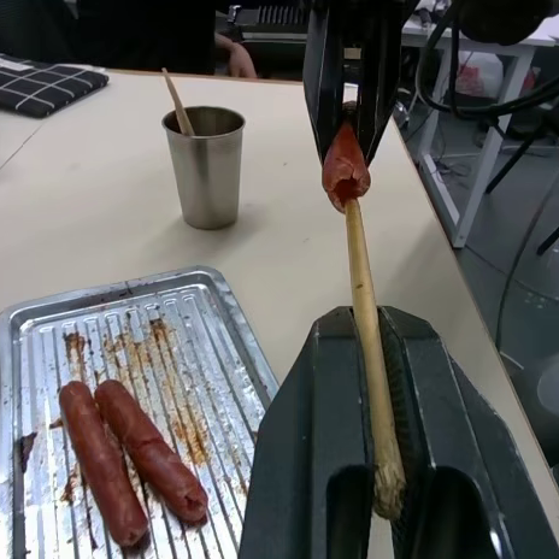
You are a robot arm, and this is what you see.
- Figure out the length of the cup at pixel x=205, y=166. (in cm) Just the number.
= 10.0
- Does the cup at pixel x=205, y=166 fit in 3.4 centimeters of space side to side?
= no
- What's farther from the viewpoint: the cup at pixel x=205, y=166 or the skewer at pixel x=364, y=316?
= cup
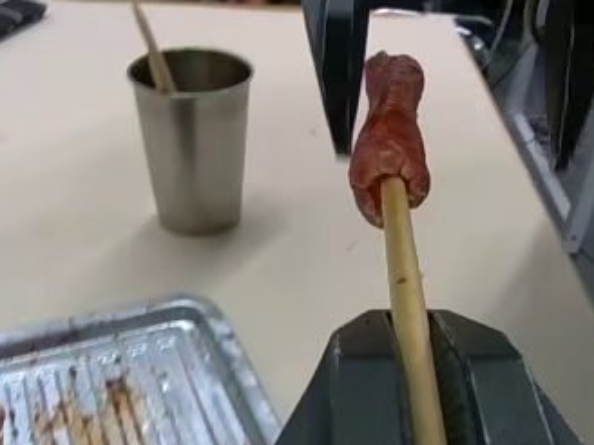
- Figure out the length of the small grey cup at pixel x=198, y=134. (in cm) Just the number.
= 9.8
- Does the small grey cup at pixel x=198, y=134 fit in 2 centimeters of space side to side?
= no
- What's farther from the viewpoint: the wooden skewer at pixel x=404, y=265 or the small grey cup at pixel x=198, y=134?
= small grey cup
